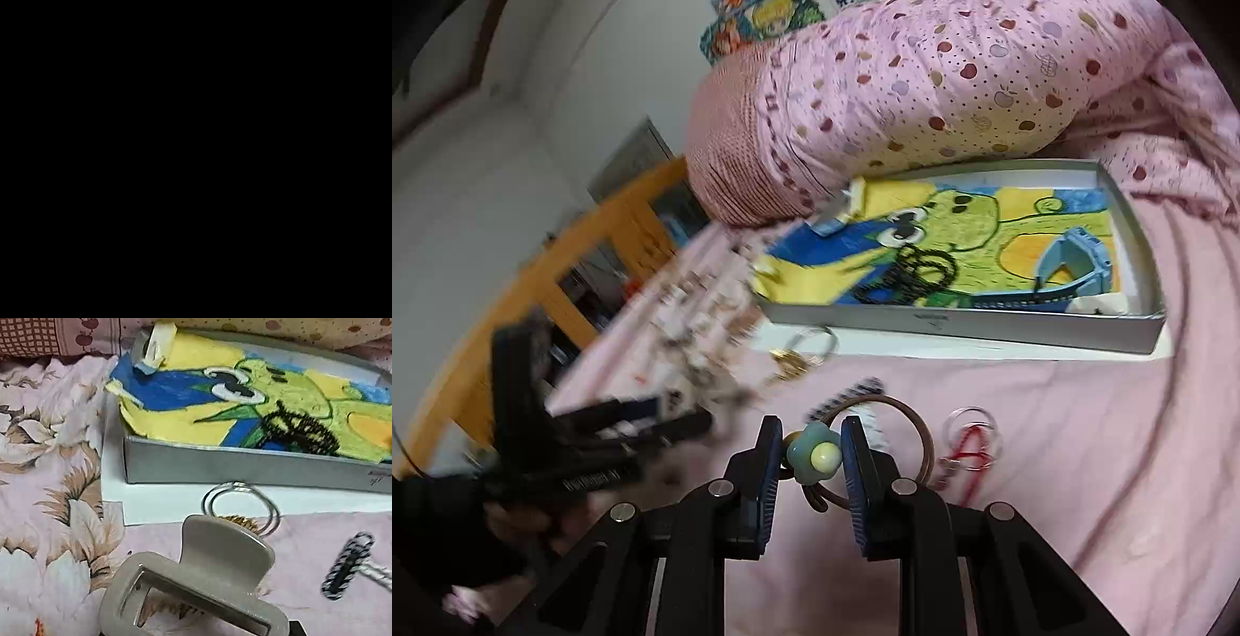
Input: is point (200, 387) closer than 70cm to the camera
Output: yes
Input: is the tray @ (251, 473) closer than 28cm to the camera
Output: yes
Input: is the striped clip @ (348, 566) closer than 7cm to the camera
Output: no
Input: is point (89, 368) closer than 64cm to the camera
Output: yes
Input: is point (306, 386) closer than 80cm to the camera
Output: yes
